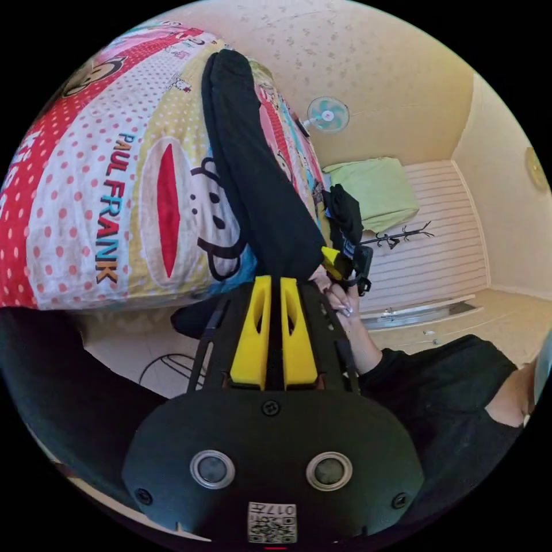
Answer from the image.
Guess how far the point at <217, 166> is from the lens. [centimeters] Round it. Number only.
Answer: 22
